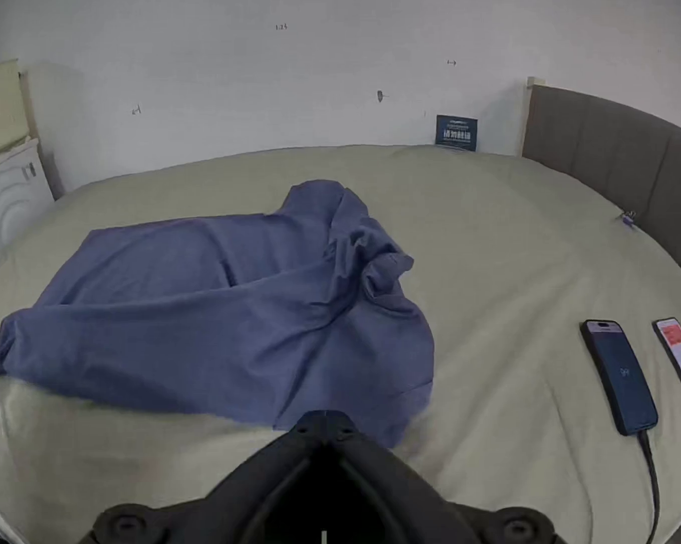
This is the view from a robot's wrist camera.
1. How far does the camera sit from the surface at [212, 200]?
55.7 cm
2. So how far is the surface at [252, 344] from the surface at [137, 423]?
14.3 cm
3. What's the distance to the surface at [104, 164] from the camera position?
95.7 cm
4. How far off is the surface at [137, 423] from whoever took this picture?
19.6 cm
